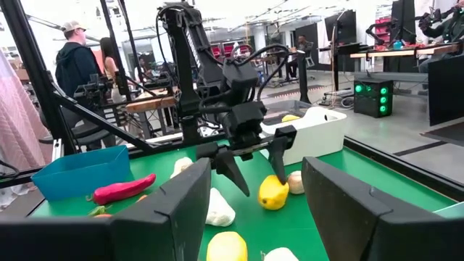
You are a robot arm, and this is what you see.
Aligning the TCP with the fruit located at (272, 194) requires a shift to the right.
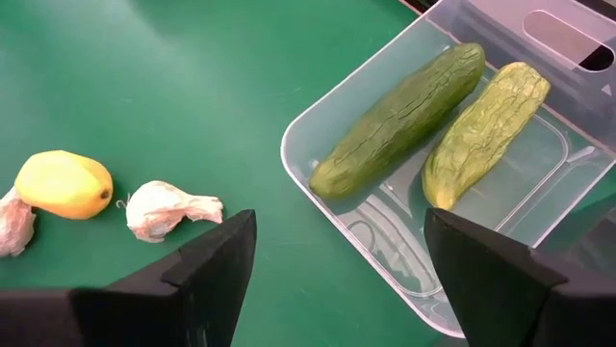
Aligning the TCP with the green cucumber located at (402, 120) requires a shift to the right.
